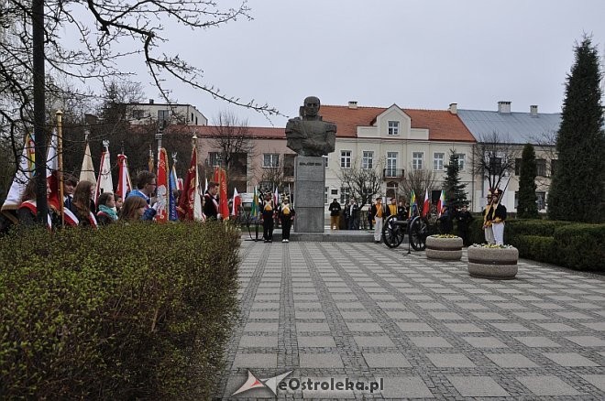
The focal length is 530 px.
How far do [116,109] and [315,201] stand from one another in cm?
1501

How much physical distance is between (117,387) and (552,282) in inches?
399

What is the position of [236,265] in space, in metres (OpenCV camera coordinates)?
(-0.80, 0.79, 6.50)

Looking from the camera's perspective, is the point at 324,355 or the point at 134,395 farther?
the point at 324,355

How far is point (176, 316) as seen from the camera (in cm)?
280

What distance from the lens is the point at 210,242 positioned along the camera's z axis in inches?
201

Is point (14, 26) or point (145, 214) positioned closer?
point (14, 26)

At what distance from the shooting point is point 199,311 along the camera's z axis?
11.4ft

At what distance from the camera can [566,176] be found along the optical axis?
63.8ft

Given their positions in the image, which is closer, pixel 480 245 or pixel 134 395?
pixel 134 395

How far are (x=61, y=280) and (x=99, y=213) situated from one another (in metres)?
6.22

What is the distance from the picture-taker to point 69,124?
542 centimetres

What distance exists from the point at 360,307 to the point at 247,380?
340cm

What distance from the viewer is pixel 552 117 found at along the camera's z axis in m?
61.7

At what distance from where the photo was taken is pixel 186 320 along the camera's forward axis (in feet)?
9.81

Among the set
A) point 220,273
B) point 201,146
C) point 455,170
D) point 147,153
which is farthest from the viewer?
point 201,146

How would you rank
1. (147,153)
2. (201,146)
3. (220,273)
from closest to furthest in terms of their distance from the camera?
(220,273)
(147,153)
(201,146)

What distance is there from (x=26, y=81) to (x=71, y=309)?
4.21 meters

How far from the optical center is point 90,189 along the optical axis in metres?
7.58

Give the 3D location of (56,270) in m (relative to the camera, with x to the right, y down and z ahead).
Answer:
(-1.47, 0.42, 3.18)

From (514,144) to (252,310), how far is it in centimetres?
5301

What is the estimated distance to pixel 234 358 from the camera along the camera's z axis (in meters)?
4.98

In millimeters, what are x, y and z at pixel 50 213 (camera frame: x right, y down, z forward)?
(-3077, 163, 6531)
